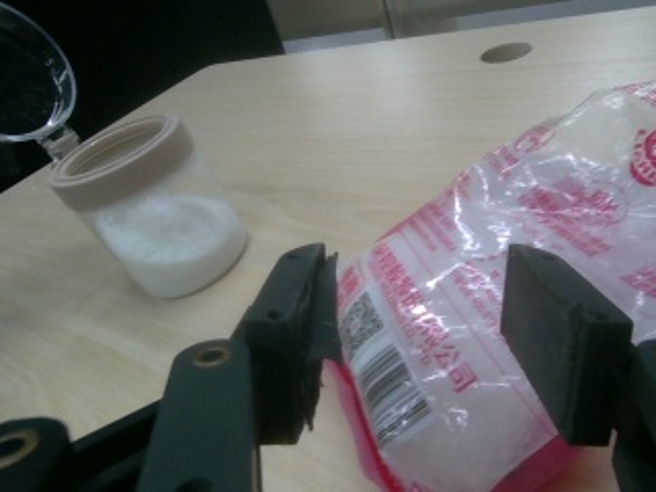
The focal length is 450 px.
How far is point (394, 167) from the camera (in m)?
0.333
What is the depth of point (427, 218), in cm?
18.6
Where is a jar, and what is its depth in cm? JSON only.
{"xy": [134, 181], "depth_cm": 23.7}
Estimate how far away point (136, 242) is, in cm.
25.8
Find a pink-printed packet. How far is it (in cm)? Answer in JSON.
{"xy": [650, 185], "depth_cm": 16.3}
